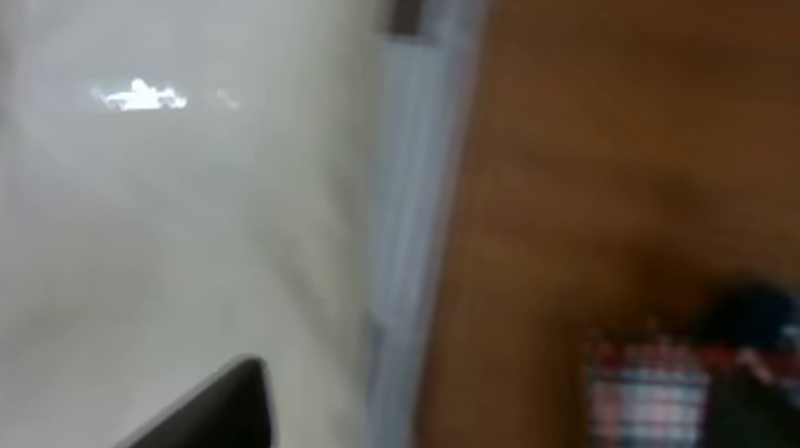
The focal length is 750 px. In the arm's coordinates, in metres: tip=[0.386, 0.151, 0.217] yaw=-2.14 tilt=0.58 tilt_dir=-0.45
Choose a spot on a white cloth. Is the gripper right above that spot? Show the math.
White cloth: pixel (156, 252)
Going straight down, the gripper lands at: (549, 278)
Offset right in the picture ~ -0.152 m
Offset up in the picture ~ 0.011 m
Picture right, in the arm's axes = (cos(yaw), sin(yaw)) = (cos(-2.14), sin(-2.14)) = (-0.539, -0.842)
Picture up, in the arm's axes = (-sin(yaw), cos(yaw)) = (0.842, -0.539)
Move = offset right * picture right + offset up * picture up = -0.152 * (-0.539, -0.842) + 0.011 * (0.842, -0.539) = (0.091, 0.122) m
New position = tip + move = (0.386, 0.151) + (0.091, 0.122) = (0.477, 0.273) m
Distance to move = sqrt(0.091**2 + 0.122**2) = 0.152 m
Lined up (within 0.02 m)? 0.152 >= 0.02, so no
